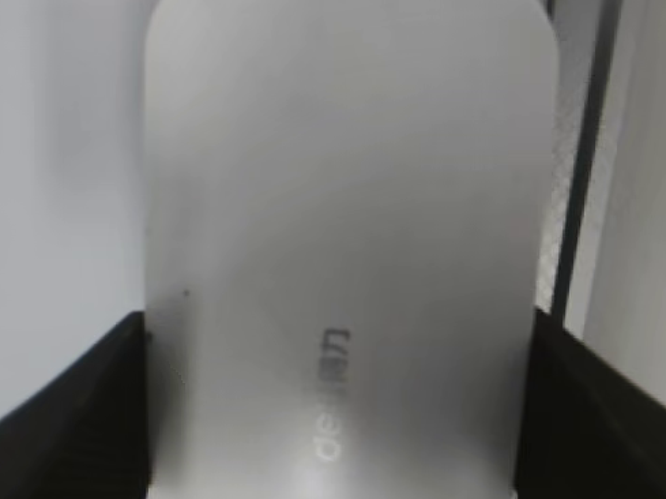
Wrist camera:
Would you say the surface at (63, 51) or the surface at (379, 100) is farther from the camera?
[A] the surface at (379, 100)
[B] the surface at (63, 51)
B
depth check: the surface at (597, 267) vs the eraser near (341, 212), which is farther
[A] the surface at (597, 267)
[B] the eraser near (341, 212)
A
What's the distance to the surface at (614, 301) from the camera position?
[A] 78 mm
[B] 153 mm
B
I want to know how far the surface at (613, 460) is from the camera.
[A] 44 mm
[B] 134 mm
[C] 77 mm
C
